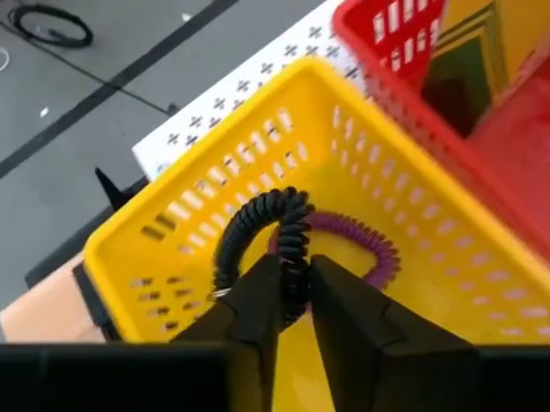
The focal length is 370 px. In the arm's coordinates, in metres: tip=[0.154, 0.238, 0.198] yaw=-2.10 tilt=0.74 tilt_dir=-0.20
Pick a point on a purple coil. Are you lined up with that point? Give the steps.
Purple coil: at (363, 243)
Spot straight below the gripper: (297, 273)
Offset right in the image ≈ 0.019 m
Offset up in the image ≈ 0.021 m
Image right, in the arm's axes = (cos(yaw), sin(yaw)) = (cos(-2.10), sin(-2.10)) = (-0.505, -0.863)
Image up, in the arm's axes = (-sin(yaw), cos(yaw)) = (0.863, -0.505)
Move = offset right × image right + offset up × image up = 0.019 × (-0.505, -0.863) + 0.021 × (0.863, -0.505) = (0.009, -0.027) m
Goal = tip + move = (0.154, 0.238) + (0.009, -0.027) = (0.163, 0.211) m
Distance to move = √(0.009² + (-0.027)²) = 0.028 m
Lined up (within 0.02 m)? 0.028 ≥ 0.02, so no
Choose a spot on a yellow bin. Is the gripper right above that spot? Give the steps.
Yellow bin: at (151, 246)
Spot straight below the gripper: (297, 273)
Offset right in the image ≈ -0.065 m
Offset up in the image ≈ 0.019 m
Image right, in the arm's axes = (cos(yaw), sin(yaw)) = (cos(-2.10), sin(-2.10)) = (-0.505, -0.863)
Image up, in the arm's axes = (-sin(yaw), cos(yaw)) = (0.863, -0.505)
Move = offset right × image right + offset up × image up = -0.065 × (-0.505, -0.863) + 0.019 × (0.863, -0.505) = (0.049, 0.046) m
Goal = tip + move = (0.154, 0.238) + (0.049, 0.046) = (0.203, 0.284) m
Distance to move = √(0.049² + 0.046²) = 0.067 m
Lined up (within 0.02 m)? 0.067 ≥ 0.02, so no
